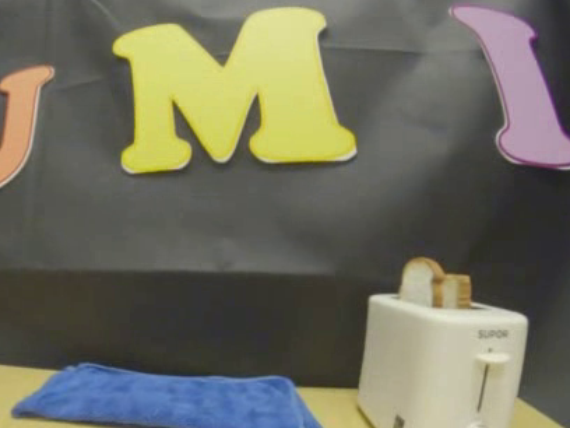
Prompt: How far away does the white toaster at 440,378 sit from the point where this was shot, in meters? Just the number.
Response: 0.396

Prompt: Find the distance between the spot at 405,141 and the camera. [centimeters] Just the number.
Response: 66.8

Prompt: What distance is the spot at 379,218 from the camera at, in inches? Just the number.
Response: 26.2

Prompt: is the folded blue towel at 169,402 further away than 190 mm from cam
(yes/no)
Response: yes

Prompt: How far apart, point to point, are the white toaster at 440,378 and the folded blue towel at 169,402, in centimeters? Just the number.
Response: 31.1

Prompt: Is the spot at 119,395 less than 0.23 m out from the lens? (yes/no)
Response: no

